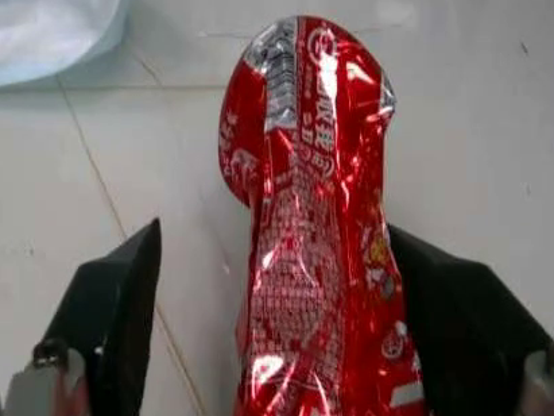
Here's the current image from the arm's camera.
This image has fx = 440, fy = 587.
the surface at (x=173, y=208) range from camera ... 6.8 in.
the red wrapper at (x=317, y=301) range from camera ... 4.3 in.
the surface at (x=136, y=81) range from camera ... 8.6 in.
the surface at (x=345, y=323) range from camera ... 4.2 in.
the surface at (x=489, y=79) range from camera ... 9.2 in.
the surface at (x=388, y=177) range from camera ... 7.5 in.
